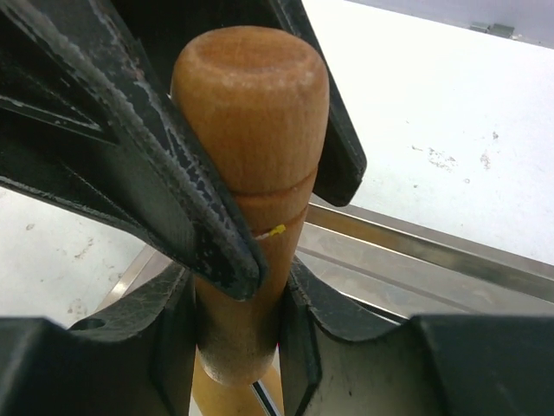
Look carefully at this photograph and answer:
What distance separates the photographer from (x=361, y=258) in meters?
0.259

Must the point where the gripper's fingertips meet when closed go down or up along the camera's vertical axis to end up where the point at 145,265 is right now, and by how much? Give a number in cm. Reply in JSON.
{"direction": "down", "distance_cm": 2.4}

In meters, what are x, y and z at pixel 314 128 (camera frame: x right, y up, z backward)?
(0.006, 0.013, -0.062)

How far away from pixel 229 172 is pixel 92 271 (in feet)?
0.804

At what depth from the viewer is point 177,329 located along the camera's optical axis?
93 millimetres

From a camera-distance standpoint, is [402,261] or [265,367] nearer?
[265,367]

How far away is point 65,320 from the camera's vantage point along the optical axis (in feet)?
0.791

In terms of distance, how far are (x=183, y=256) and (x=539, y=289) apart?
24.7 cm

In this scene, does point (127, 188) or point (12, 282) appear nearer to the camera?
point (127, 188)

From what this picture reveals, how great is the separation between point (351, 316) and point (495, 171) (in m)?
0.273

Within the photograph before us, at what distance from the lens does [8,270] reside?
0.268 m

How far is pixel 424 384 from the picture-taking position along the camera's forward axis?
0.132 ft

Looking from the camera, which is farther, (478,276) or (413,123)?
(413,123)

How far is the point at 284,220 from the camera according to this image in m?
0.072

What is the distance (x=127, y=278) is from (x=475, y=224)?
9.73 inches

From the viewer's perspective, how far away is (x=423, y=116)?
0.347 m

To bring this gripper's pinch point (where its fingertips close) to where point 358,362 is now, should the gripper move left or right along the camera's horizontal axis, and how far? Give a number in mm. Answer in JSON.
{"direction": "right", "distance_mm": 26}

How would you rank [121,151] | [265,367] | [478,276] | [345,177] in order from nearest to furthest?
[121,151] → [345,177] → [265,367] → [478,276]

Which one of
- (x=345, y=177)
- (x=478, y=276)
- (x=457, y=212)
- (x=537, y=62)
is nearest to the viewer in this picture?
(x=345, y=177)

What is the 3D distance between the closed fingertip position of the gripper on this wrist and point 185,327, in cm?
4.7

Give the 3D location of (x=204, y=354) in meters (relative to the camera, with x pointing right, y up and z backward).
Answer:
(-0.023, -0.047, -0.119)

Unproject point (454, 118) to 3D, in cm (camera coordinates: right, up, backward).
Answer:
(15.6, 7.9, -34.3)

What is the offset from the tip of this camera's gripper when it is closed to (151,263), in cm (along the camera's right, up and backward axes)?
(-7.5, -2.2, -11.7)

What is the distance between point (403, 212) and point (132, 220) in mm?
242

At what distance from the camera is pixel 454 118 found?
34.3 centimetres

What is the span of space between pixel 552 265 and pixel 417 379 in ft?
0.853

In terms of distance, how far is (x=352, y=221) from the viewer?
0.278 meters
